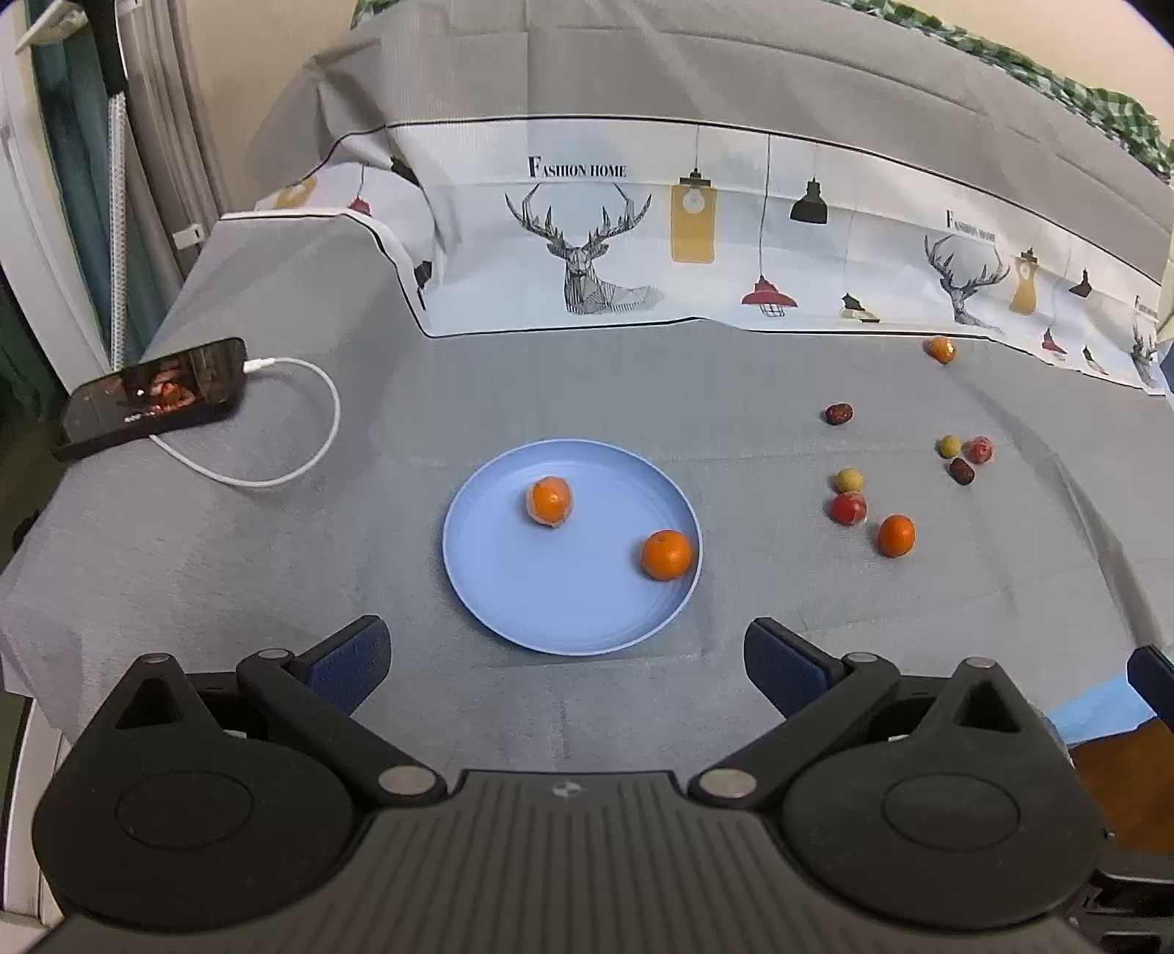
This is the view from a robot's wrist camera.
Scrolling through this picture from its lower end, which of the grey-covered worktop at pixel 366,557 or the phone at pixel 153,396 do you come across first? the grey-covered worktop
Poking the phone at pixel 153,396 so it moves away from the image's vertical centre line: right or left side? right
